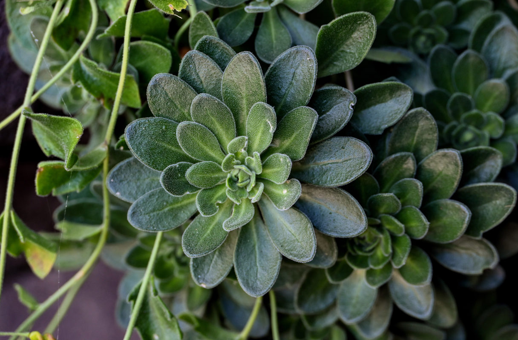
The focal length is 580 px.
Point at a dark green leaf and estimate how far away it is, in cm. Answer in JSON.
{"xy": [334, 162], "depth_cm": 26.8}
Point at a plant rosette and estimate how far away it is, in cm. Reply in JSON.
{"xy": [242, 162], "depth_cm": 28.4}
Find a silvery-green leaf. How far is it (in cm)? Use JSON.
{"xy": [243, 88], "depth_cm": 26.9}
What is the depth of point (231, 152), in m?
0.282
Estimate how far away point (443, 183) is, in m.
0.308
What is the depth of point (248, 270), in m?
0.280
